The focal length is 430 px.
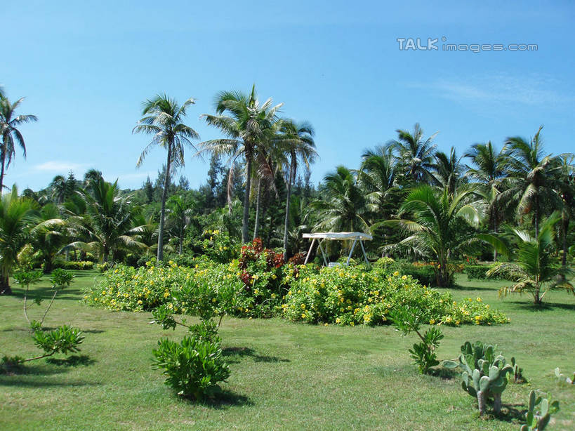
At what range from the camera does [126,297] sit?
12156mm

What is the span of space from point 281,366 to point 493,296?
11354mm

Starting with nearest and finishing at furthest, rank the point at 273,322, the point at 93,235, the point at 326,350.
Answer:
1. the point at 326,350
2. the point at 273,322
3. the point at 93,235

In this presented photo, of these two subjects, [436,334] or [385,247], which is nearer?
[436,334]

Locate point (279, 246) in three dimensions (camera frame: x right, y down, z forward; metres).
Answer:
(-0.69, 2.58, 35.56)

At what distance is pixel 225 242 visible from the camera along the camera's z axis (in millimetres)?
12008

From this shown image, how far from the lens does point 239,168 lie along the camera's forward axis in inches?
989

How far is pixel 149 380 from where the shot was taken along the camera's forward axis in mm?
5414

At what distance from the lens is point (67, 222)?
81.8 ft

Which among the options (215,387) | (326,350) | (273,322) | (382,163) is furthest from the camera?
(382,163)

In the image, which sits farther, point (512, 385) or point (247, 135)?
point (247, 135)

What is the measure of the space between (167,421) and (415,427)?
7.85 ft

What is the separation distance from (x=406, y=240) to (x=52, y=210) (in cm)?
1855

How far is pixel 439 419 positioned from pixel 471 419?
0.30 m

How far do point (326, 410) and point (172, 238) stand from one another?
3661cm

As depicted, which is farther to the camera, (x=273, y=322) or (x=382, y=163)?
(x=382, y=163)

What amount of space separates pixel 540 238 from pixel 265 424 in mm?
10783

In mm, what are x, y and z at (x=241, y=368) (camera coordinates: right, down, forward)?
(-648, 2168, 6125)

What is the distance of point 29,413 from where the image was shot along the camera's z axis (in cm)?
415

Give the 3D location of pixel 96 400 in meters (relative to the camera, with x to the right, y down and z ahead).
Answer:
(-2.04, 1.98, 4.62)

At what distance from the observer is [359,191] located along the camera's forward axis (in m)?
29.3

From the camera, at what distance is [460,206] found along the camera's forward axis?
58.9ft

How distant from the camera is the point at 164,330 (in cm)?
881
